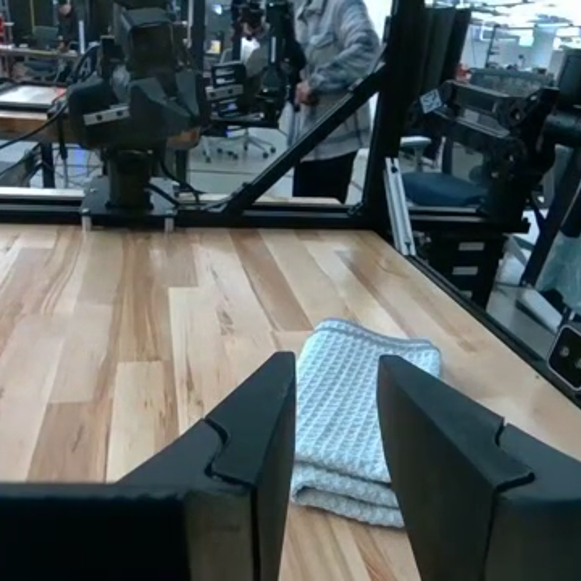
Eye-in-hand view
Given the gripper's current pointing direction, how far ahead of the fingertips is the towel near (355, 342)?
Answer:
Roughly 29.0 cm
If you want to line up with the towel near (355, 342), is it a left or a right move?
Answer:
Right
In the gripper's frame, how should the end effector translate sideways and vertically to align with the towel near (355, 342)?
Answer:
3.9 cm right / 12.5 cm down
